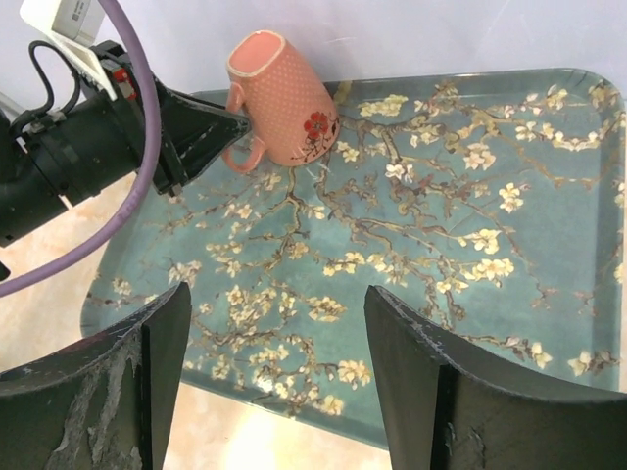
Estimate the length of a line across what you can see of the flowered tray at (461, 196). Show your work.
Real span ~ 49.6 cm
Edges: (81, 281), (623, 249)
Span in the image = sqrt((623 - 81)**2 + (281 - 249)**2) = 543 px
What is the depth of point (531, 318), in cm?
28.5
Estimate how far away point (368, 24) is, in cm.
35.2
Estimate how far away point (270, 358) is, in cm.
34.8
